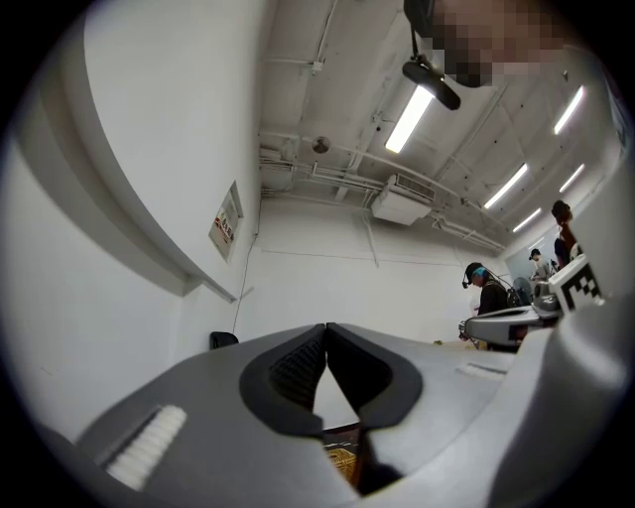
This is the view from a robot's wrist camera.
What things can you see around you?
I can see a gripper with black fingers, white walls, a sign on the wall, ceiling lights, pipes, a white ceiling unit, and some people on the right.
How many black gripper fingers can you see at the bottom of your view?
Two.
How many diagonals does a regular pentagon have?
A regular pentagon has five diagonals.
What distance separates the surface at [209, 321] from the small wall placard at [225, 220]? Round it.
roughly 0.8 metres
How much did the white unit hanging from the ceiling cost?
I can't tell from the photo.
What depth does the camera see the small wall placard at [225, 220] at? Round it.
Depth: 1.1 metres.
